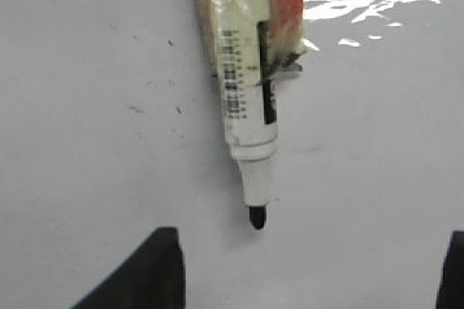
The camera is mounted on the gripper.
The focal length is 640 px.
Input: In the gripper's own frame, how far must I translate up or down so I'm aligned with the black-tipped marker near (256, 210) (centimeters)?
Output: Down 2.2 centimeters
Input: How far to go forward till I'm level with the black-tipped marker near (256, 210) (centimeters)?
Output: 5.9 centimeters
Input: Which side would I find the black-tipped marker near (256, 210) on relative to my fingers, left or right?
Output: Left
